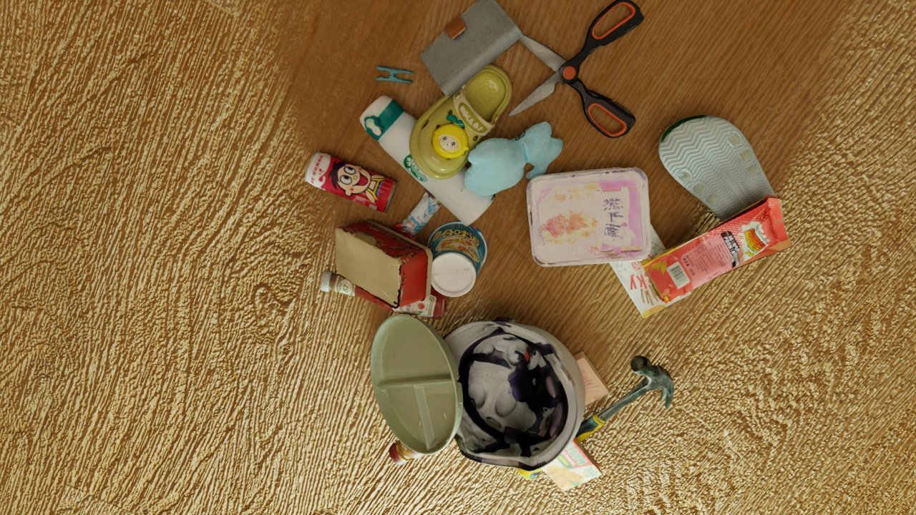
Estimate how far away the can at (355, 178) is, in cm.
100.0
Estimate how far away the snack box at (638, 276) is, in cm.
103.2
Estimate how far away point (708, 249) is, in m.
0.921
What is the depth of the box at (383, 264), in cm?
98.4
